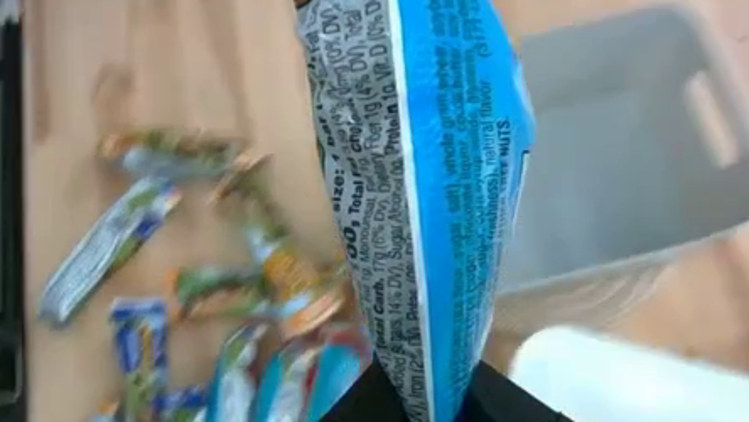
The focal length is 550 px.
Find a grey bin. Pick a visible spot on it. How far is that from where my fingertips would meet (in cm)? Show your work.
Where the fingertips would meet: pixel (437, 375), depth ≈ 10.9 cm
Grey bin: pixel (646, 183), depth ≈ 35.8 cm
Forward = object depth − fingertip depth = 35.8 − 10.9 = 24.9 cm
Right of the fingertips ≈ 16.1 cm
Down from the fingertips ≈ -8.3 cm
Straight-line distance = √(forward² + right² + down²) = √(24.9² + 16.1² + (-8.3)²) = 30.8 cm
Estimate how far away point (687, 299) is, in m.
0.350
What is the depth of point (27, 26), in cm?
46.9
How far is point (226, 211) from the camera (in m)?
0.383
